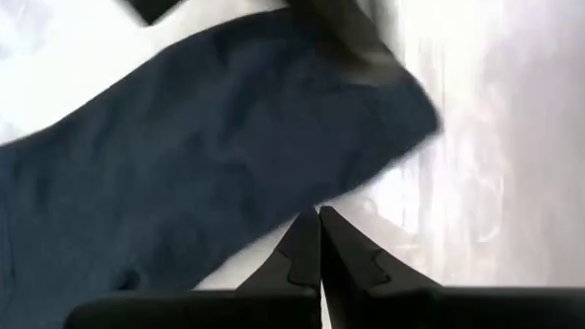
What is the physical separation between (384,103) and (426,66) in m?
0.042

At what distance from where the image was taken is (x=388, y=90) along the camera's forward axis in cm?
23.1

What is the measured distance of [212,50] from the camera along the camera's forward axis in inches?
9.80

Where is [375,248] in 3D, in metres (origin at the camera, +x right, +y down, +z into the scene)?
(0.019, 0.020, 0.075)

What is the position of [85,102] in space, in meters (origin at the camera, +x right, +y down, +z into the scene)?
(-0.169, -0.051, 0.255)

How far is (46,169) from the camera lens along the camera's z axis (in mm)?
246

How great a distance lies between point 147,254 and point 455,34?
0.902 ft

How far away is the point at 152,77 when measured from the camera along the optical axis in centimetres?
24.9

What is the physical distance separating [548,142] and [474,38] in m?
0.089

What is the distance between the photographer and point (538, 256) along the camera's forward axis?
0.204 metres

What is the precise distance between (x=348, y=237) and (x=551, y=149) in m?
0.211

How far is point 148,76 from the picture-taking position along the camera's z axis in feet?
0.820

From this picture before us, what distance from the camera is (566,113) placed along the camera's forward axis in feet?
0.722

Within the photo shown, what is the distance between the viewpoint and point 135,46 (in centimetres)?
26.0

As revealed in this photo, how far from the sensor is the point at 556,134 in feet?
0.714

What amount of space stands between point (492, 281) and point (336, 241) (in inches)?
7.08

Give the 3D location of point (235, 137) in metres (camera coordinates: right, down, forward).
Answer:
(-0.042, -0.019, 0.234)

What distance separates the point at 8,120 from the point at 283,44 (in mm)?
237
